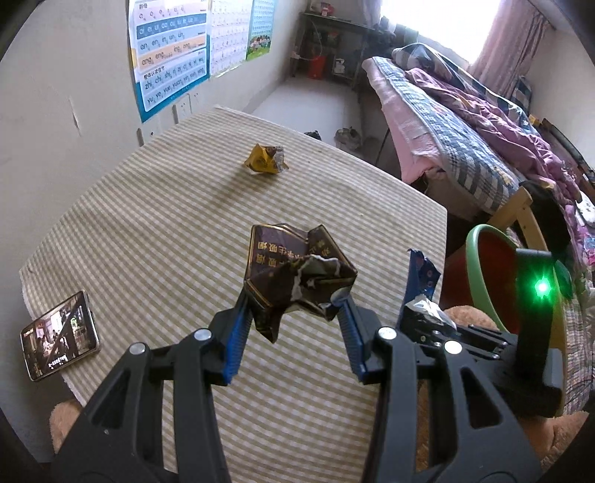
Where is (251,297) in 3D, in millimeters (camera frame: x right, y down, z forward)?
(-20, 28, 97)

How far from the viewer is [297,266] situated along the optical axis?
0.308 ft

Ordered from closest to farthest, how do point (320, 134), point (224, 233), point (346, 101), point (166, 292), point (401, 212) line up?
1. point (166, 292)
2. point (224, 233)
3. point (401, 212)
4. point (320, 134)
5. point (346, 101)

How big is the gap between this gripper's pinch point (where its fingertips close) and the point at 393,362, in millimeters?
79

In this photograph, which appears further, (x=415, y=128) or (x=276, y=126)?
(x=415, y=128)

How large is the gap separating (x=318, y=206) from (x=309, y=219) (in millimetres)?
27

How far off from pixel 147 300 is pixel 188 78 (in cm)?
75.5

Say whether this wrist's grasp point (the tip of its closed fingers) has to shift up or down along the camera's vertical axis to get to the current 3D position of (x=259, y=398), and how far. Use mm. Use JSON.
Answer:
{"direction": "down", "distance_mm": 116}

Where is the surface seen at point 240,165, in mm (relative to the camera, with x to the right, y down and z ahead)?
(-85, -104, 333)

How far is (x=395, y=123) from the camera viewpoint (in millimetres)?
671

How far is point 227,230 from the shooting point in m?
0.265

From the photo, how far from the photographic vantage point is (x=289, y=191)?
31.6 centimetres

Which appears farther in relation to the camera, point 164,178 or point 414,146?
point 414,146

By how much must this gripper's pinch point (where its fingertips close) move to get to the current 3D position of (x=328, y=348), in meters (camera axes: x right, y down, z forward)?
(0.032, 0.079, 0.074)

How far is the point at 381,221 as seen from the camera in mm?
313

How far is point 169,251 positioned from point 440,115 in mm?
863

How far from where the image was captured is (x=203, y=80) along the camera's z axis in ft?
2.246

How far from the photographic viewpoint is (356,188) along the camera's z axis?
34.4 centimetres

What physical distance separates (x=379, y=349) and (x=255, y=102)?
156.5 cm

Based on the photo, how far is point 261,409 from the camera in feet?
0.527

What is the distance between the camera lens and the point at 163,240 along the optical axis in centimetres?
24.1

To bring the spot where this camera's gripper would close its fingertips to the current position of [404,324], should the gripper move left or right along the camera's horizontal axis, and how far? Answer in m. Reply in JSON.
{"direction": "right", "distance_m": 0.108}

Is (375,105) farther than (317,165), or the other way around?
(375,105)

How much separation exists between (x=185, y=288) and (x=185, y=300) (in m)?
0.013

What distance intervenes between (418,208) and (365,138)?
1020mm

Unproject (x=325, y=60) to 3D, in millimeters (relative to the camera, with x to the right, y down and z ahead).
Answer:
(296, -1784, 1848)

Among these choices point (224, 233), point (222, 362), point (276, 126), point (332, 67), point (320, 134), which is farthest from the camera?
point (332, 67)
